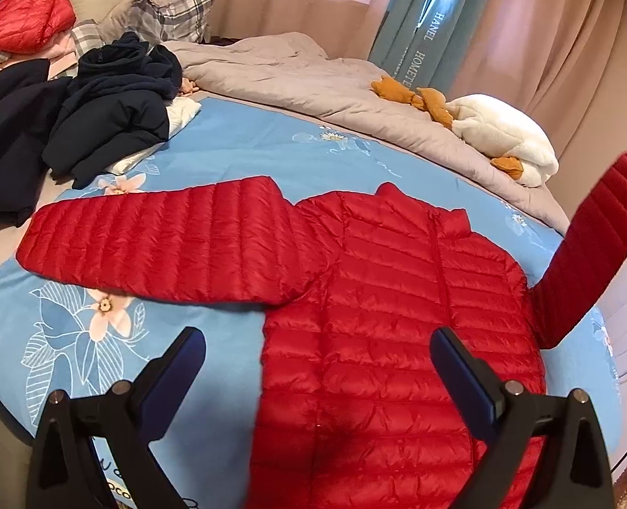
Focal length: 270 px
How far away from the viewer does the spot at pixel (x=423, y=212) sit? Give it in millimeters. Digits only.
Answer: 431
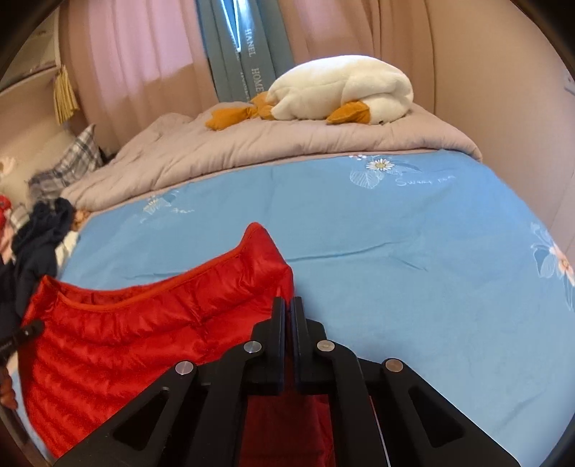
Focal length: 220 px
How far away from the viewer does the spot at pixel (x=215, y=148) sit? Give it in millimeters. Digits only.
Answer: 558
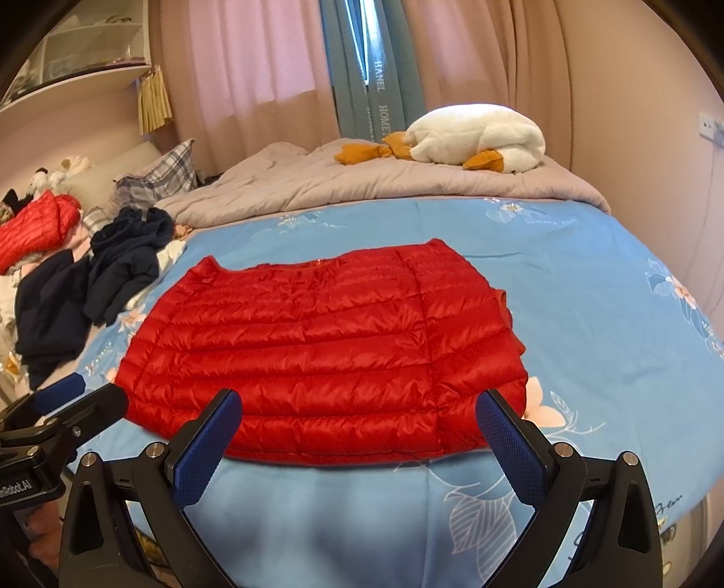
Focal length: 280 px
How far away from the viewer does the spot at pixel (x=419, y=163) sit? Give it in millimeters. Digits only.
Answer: 781
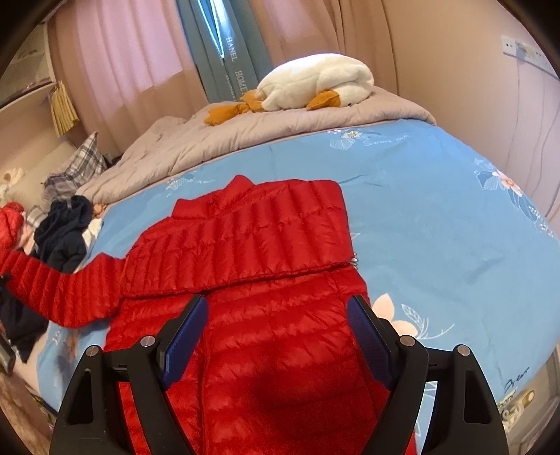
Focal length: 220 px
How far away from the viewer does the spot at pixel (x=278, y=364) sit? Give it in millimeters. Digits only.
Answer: 191
